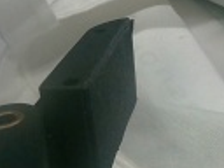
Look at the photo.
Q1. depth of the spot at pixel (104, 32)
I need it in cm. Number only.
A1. 10.1

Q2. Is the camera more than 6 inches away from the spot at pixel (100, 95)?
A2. No

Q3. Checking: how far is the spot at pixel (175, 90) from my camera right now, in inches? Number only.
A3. 7.0

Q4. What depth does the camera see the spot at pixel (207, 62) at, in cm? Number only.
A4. 19.3

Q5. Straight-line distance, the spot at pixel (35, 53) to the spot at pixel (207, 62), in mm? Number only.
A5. 85

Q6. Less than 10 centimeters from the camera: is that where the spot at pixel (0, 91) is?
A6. No

